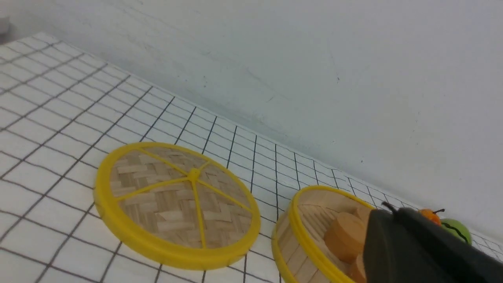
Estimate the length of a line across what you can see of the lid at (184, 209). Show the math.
Physical size ≈ 20.8 cm
Edges: (98, 176), (255, 237)
Size in pixels = √((255 − 98)² + (237 − 176)²) = 168 px
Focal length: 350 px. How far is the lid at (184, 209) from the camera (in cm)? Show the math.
Depth = focal length × physical size / size in pixels = 350 × 20.8 / 168 = 43.3 cm
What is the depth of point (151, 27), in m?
0.696
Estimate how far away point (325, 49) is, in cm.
70.5
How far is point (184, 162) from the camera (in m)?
0.500
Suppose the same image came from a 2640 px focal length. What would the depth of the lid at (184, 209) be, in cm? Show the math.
Depth = focal length × physical size / size in pixels = 2640 × 20.8 / 168 = 326.9 cm
